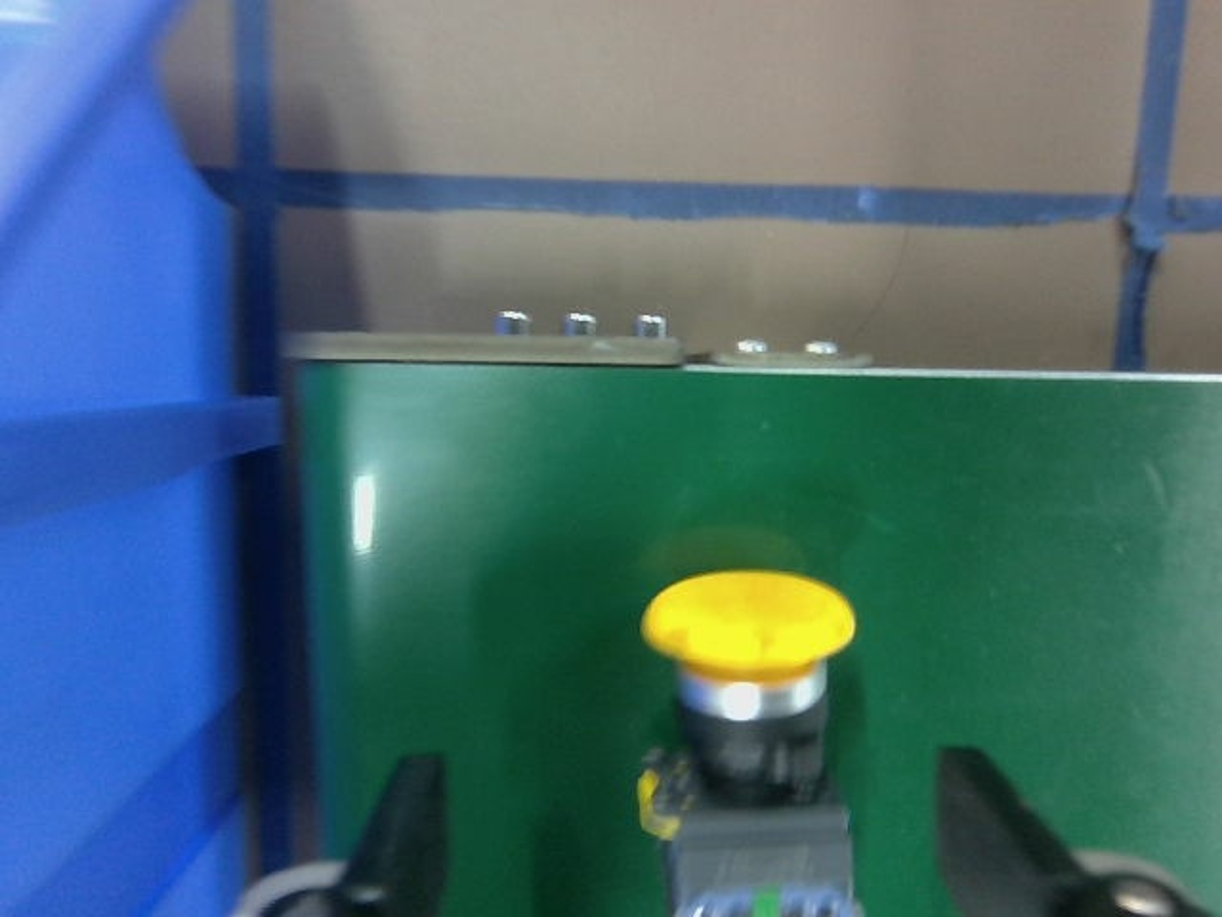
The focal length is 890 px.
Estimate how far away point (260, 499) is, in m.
0.244
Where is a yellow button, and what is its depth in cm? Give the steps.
Location: (736, 625)
Edges: (642, 626), (854, 626)
Apparent size = 854 - 642 = 212 px
Real size ~ 4.0 cm
Depth = focal length * real size / apparent size = 890 * 4.0 / 212 = 16.8 cm
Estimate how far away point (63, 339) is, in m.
0.151
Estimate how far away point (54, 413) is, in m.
0.149
